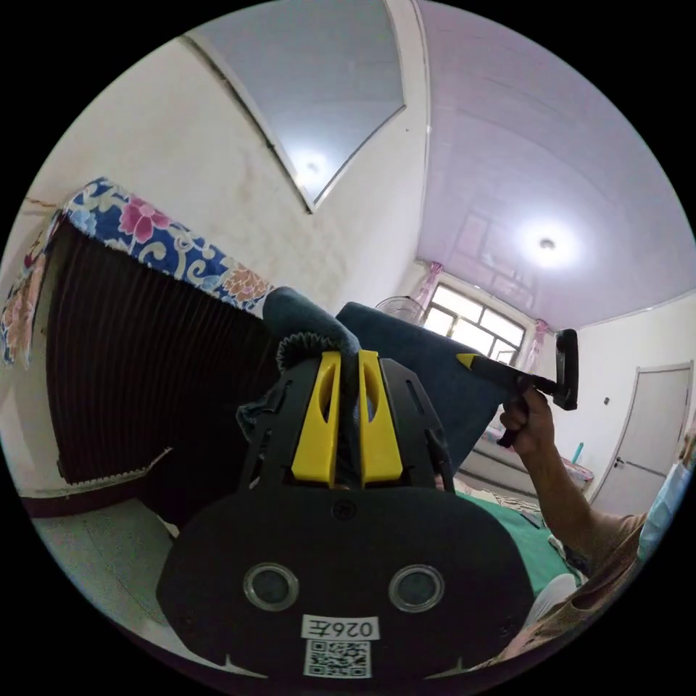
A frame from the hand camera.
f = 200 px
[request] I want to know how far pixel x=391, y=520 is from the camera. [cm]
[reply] About 4.4 centimeters
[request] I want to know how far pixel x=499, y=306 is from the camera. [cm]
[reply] About 326.0 centimeters
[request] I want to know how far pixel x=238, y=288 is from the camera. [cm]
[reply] About 49.8 centimeters
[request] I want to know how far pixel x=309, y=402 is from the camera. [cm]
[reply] About 8.7 centimeters
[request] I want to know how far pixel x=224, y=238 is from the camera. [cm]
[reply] About 49.8 centimeters
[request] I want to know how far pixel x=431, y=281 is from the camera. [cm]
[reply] About 341.4 centimeters
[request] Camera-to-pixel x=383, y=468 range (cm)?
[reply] About 6.3 centimeters
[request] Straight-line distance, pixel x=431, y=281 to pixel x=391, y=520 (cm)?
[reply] About 392.1 centimeters
